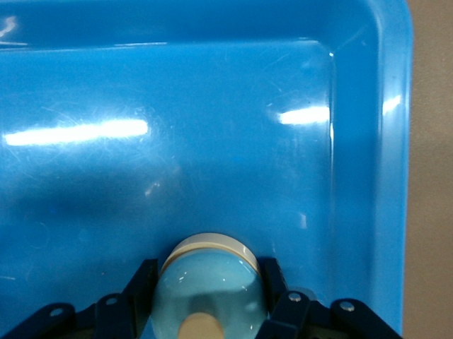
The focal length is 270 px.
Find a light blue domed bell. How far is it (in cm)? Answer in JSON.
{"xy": [211, 289], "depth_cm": 12.5}
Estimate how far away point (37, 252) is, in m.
0.164
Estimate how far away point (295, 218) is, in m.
0.150
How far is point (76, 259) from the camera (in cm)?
16.3
